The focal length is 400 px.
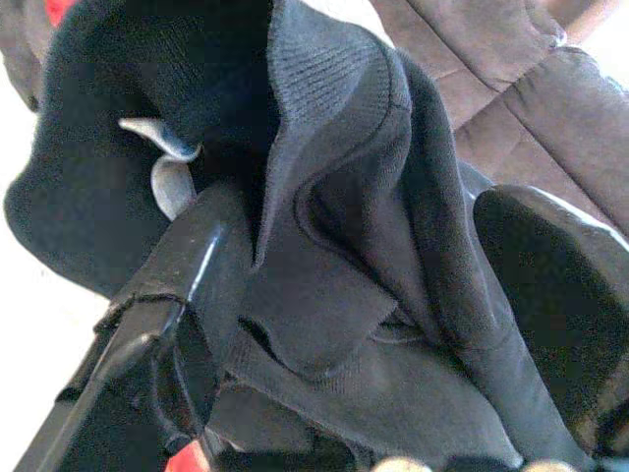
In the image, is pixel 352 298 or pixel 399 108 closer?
pixel 399 108

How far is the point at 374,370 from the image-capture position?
12.5cm

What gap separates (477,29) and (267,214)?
1029 millimetres

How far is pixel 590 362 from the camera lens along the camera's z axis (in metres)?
0.06

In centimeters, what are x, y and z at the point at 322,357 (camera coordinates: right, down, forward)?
(0.2, 3.5, 11.2)

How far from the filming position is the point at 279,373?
104 mm

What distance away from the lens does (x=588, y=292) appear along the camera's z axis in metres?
0.07

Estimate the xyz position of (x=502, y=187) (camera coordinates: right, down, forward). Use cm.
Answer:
(4.5, -1.0, 9.5)

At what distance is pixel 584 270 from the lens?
0.07 m

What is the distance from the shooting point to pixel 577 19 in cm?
102.4

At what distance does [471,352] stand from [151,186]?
0.11m

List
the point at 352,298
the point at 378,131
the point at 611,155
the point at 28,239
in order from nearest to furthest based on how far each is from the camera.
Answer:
the point at 28,239 < the point at 378,131 < the point at 352,298 < the point at 611,155

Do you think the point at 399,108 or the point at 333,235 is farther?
the point at 333,235

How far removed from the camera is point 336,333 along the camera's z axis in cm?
11.7

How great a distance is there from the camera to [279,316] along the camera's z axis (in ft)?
0.35

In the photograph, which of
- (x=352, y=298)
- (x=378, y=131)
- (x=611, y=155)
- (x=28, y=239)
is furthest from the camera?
(x=611, y=155)

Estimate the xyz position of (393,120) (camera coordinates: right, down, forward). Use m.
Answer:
(0.019, -0.027, 0.097)

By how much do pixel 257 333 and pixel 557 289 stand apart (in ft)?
0.22

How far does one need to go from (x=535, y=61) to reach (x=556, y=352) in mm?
1055

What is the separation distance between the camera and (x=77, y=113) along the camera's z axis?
0.248 feet

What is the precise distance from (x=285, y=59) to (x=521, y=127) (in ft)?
3.32
